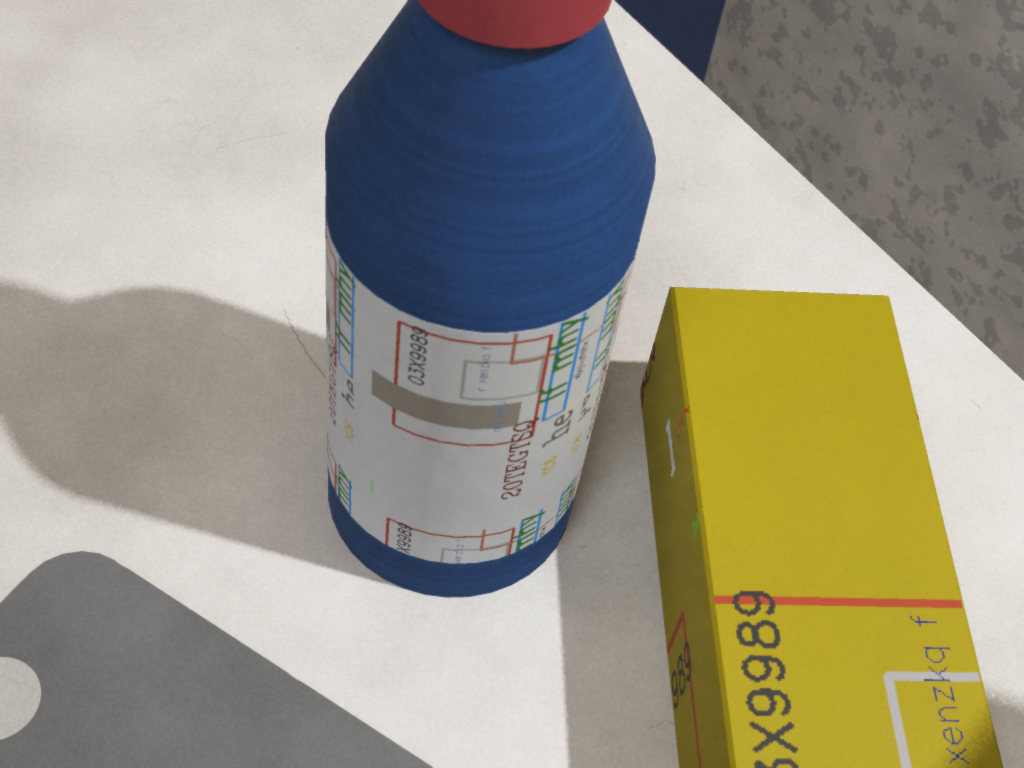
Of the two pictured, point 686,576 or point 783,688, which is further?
point 686,576

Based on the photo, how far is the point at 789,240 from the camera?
378mm

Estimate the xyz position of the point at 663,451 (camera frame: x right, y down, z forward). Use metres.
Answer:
(0.033, 0.015, 0.313)

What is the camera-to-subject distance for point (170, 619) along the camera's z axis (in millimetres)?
296

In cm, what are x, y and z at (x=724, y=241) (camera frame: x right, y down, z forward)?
(5.6, -3.7, 37.6)

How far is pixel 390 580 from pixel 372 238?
10.3 cm

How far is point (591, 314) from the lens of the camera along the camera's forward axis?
240 mm

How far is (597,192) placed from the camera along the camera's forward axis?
22.1 centimetres

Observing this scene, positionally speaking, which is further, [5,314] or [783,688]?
[5,314]

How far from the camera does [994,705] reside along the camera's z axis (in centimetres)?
30.4

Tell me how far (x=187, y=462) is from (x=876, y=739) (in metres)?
0.158

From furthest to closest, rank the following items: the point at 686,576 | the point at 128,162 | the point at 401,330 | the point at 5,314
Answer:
1. the point at 128,162
2. the point at 5,314
3. the point at 686,576
4. the point at 401,330

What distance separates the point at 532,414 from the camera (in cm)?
25.6

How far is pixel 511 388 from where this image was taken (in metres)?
0.247

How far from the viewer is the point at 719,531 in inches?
10.82

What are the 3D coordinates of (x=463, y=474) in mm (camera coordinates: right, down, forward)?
(-9, 17, 267)

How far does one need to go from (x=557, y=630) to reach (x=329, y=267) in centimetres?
10.0

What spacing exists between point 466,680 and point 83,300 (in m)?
0.132

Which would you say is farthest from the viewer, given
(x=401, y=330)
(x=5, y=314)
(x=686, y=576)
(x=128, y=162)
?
(x=128, y=162)

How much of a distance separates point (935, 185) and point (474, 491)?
0.428 meters

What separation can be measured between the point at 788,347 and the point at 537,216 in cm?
10.3

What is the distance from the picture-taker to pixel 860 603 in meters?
0.269

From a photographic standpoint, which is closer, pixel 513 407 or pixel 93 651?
pixel 513 407
